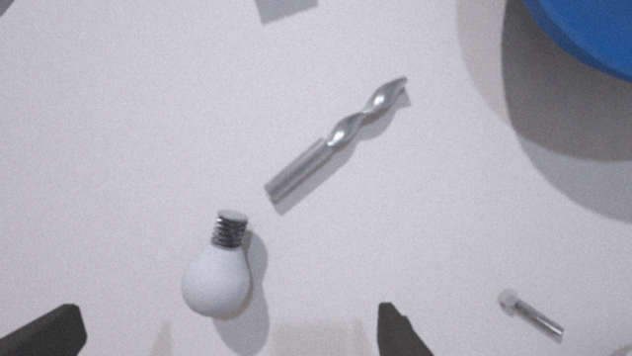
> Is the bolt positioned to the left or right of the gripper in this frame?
Right.
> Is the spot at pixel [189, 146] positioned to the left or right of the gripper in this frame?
Left.
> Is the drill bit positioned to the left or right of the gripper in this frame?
Right.
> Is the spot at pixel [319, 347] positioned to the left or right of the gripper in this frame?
Right.
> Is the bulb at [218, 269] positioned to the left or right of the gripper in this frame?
Left.
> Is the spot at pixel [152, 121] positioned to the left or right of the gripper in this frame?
Left.
